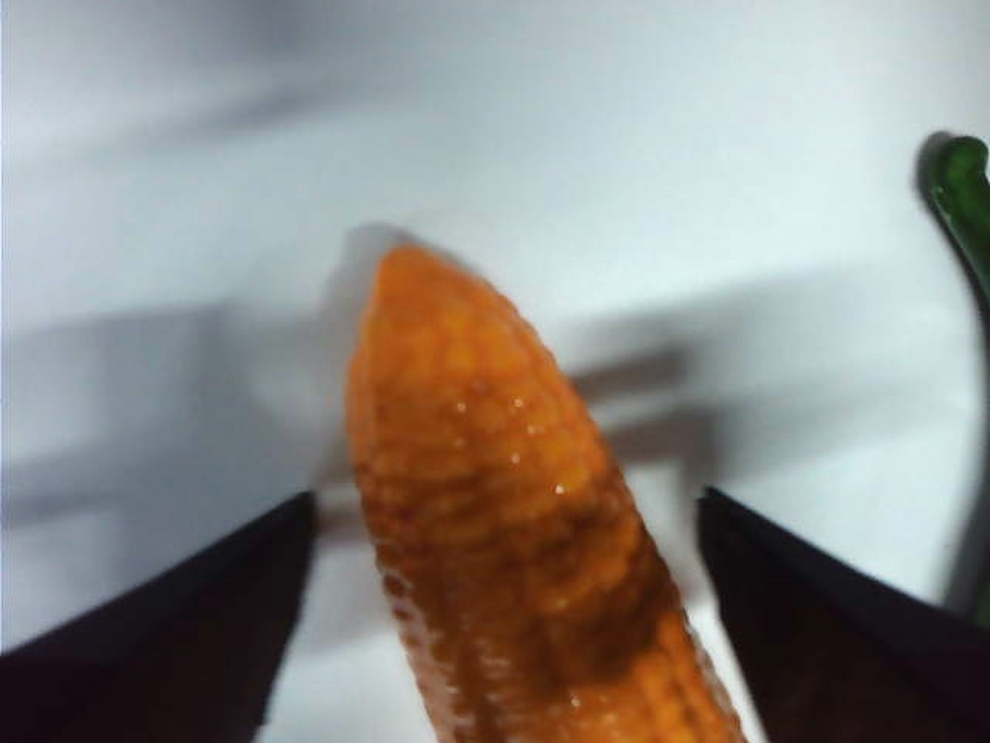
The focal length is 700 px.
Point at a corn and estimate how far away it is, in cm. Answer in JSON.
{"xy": [545, 630], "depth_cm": 10.0}
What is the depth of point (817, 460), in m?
0.151
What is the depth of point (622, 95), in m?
0.138
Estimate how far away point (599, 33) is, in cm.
13.6
